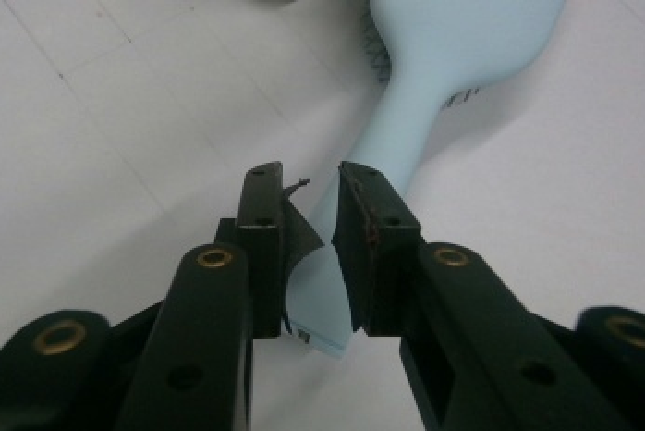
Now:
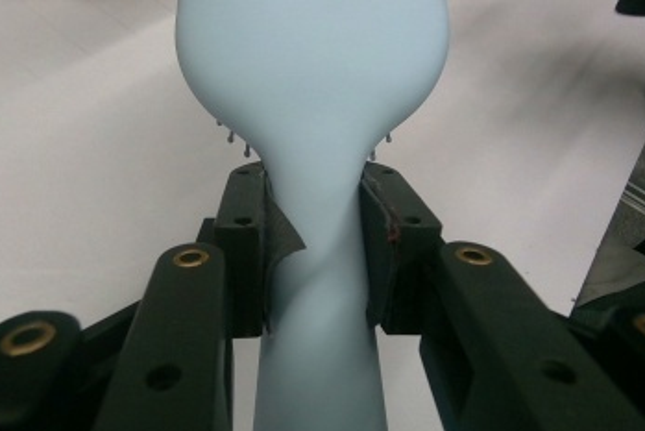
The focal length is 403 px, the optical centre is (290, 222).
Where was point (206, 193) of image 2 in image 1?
hidden
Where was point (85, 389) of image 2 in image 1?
on the gripper
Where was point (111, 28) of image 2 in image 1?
[317, 74]
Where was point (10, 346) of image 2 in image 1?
on the gripper
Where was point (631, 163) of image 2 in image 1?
out of view
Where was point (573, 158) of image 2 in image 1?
out of view
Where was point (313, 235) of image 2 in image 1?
moved
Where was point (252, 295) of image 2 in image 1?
on the gripper
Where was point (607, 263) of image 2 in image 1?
out of view
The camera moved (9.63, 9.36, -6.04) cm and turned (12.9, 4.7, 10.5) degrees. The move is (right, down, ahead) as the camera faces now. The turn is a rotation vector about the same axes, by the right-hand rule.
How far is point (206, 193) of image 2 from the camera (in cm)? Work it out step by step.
Match in image 1: hidden, so can't triangulate
Depth by eye ≈ 19.3 cm
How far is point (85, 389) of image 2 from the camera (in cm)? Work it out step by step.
Match in image 1: it moves with the camera, so can't triangulate
Depth by eye ≈ 5.6 cm
